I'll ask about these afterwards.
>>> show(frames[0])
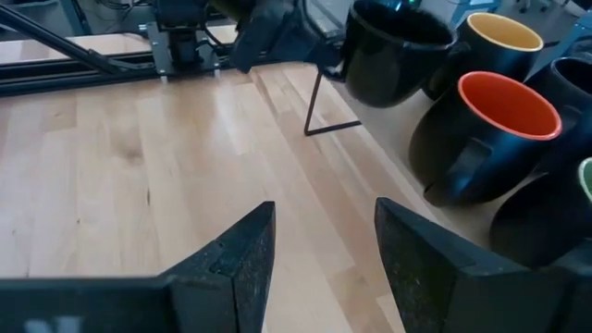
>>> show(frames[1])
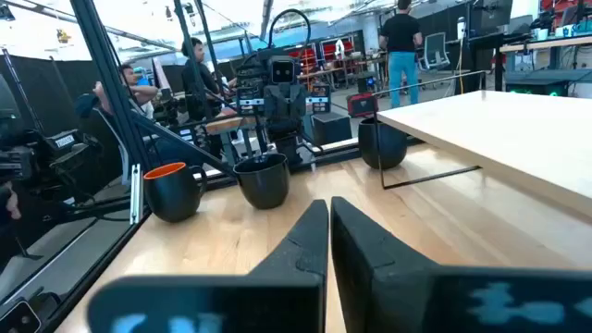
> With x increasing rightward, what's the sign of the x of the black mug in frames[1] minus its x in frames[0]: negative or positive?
negative
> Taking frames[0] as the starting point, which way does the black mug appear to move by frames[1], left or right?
left
